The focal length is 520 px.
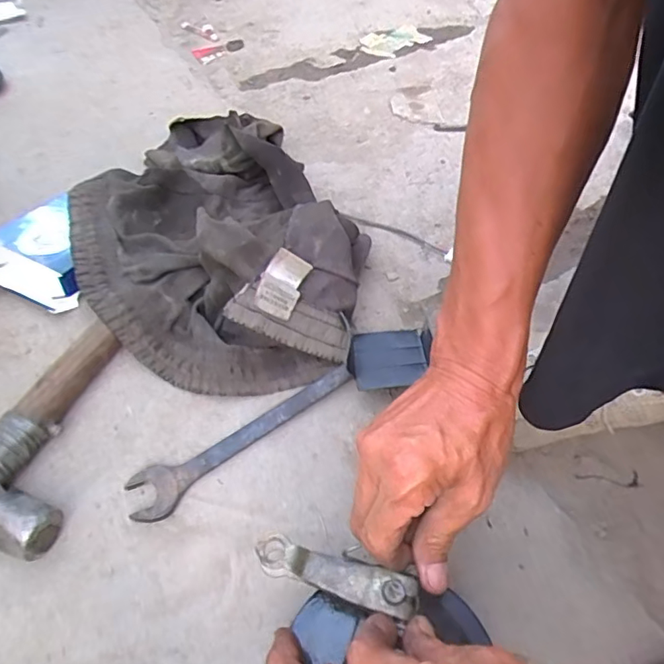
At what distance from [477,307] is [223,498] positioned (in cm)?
23.8

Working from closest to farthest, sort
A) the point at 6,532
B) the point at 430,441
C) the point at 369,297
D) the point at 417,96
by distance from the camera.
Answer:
the point at 430,441
the point at 6,532
the point at 369,297
the point at 417,96

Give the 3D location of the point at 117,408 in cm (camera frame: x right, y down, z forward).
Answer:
(-18.2, 6.5, 44.5)

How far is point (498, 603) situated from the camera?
1.181ft

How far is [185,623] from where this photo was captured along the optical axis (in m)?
0.35

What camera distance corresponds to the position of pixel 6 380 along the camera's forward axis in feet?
1.49

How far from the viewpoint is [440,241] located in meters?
0.60

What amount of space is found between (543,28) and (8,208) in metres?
0.59

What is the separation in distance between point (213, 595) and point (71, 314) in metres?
0.30

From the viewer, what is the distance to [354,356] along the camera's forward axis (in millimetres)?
473

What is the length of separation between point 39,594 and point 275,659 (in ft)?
0.62

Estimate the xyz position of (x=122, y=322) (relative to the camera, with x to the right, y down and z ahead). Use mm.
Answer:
(-186, -9, 466)

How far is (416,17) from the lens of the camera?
0.97 meters

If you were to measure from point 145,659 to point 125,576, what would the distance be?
0.06 m

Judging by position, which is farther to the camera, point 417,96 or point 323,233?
point 417,96

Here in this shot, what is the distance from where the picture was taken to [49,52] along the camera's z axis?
81.0 cm

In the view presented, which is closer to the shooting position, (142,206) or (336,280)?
(336,280)

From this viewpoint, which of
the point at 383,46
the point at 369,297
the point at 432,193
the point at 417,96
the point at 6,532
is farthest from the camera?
the point at 383,46

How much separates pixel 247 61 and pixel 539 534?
81.0 centimetres

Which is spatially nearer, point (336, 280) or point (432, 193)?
point (336, 280)

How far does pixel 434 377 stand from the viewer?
13.11 inches

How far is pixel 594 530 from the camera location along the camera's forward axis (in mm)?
401

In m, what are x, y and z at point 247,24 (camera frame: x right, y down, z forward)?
(-0.149, -0.544, 0.928)
